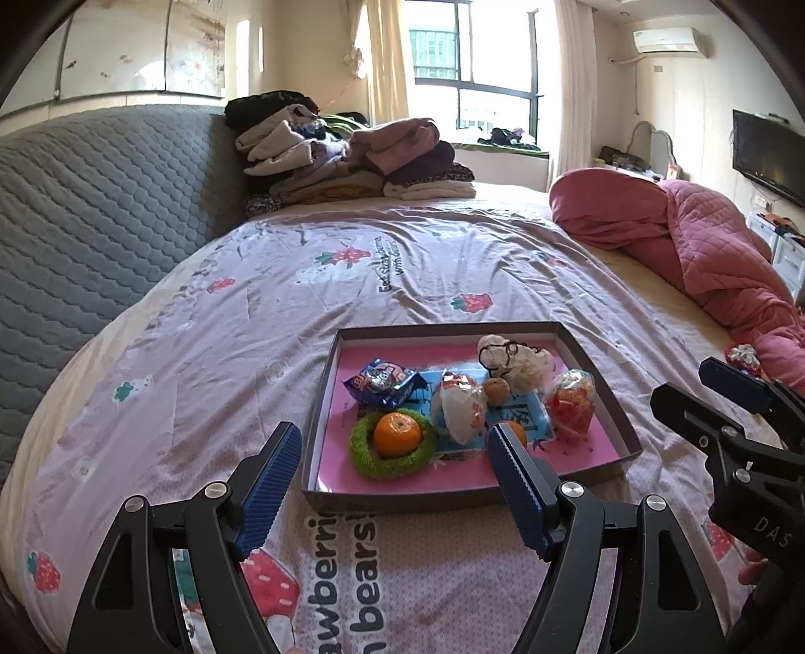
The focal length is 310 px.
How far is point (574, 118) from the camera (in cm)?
192.7
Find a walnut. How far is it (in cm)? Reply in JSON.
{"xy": [497, 391], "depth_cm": 29.3}
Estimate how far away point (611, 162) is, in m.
2.104
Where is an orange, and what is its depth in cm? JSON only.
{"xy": [396, 435], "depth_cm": 25.1}
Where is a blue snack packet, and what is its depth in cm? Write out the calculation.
Position in the image: (383, 385)
Opposite edges: (359, 402), (408, 368)
Span in the image = sqrt((408 - 359)^2 + (402 - 368)^2) = 60 px
Real span ≈ 6.3 cm
Distance from the camera = focal length * real span / span in the image = 310 * 6.3 / 60 = 32.5 cm
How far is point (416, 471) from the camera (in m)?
0.253
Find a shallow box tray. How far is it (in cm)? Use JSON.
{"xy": [468, 496], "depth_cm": 20.7}
